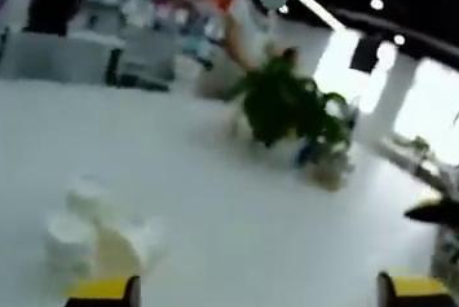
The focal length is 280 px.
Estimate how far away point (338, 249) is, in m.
0.521
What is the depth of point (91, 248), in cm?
21.7
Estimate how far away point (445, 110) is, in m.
4.102
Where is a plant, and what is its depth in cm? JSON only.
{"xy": [285, 105], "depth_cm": 73.5}
